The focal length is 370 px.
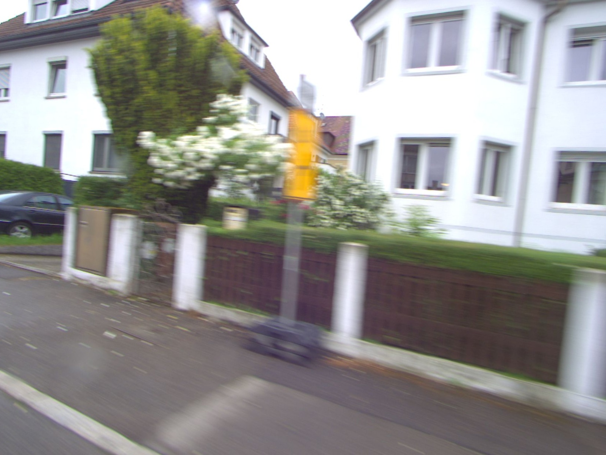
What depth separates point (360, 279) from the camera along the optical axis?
13.9 ft

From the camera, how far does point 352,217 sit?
10228 millimetres

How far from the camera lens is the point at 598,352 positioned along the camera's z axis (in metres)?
3.22

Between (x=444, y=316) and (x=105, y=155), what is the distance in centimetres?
1406

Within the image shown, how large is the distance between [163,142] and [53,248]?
20.2 feet

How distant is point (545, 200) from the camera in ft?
32.7

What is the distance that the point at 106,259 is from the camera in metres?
6.03

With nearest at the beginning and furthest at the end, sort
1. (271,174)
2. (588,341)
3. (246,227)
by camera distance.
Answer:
(588,341), (246,227), (271,174)

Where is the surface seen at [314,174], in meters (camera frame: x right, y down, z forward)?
(0.13, -0.58, 4.23)

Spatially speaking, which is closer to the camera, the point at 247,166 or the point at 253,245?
the point at 253,245

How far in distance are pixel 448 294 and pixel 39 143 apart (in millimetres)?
17399

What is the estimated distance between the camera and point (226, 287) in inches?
196

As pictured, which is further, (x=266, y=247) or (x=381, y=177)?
(x=381, y=177)

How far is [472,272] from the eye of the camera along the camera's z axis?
367cm

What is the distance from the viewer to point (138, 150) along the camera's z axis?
22.0 feet

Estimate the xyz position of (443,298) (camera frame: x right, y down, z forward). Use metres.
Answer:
(1.44, 0.70, 3.80)

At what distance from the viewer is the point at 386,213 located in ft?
32.1

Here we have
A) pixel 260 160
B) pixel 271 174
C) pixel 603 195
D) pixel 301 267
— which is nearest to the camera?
pixel 301 267

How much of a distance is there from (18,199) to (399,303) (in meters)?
10.4

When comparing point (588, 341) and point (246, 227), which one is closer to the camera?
point (588, 341)

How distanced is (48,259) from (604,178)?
14596mm

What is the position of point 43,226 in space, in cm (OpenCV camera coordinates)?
(-710, -3, 1017)

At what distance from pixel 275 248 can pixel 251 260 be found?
1.27ft
